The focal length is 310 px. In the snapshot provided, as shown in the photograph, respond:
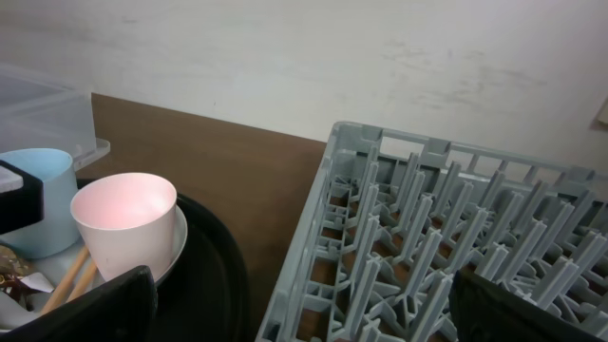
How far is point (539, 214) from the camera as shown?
0.415 m

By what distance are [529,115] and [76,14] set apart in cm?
90.8

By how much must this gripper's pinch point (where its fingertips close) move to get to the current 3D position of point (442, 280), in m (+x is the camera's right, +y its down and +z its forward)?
(0.097, 0.041, 0.116)

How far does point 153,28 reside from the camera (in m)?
0.620

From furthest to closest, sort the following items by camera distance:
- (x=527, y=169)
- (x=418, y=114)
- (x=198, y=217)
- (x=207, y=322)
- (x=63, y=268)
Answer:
(x=418, y=114) > (x=527, y=169) > (x=198, y=217) > (x=63, y=268) > (x=207, y=322)

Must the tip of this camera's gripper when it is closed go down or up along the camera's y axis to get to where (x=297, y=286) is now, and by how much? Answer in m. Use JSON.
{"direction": "down", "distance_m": 0.047}

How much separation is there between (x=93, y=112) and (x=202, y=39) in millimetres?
271

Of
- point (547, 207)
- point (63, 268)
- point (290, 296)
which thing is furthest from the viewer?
point (547, 207)

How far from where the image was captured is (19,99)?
1.631ft

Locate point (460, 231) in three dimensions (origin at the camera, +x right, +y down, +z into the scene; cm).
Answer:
(20.9, 8.0, 40.3)

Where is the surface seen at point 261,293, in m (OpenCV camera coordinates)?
(-0.038, 0.119, 0.297)

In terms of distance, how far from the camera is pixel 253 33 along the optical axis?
577 mm

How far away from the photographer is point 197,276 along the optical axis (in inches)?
11.78

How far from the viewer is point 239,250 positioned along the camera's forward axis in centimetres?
34.4

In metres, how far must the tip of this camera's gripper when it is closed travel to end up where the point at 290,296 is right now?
0.097

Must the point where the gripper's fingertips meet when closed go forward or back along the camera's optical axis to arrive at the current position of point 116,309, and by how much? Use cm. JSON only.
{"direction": "back", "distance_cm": 1.9}

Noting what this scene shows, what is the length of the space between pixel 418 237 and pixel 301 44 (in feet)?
1.326

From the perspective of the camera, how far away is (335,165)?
464 millimetres

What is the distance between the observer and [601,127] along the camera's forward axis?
515 millimetres

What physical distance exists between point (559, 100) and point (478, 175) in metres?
0.223

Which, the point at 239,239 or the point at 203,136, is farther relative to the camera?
the point at 203,136

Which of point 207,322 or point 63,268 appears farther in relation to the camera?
point 63,268

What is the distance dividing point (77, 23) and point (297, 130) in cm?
52.6

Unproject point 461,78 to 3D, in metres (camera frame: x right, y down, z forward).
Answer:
(0.276, -0.158, 0.529)

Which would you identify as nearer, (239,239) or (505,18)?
(239,239)

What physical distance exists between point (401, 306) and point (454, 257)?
93 millimetres

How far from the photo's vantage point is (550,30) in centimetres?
47.3
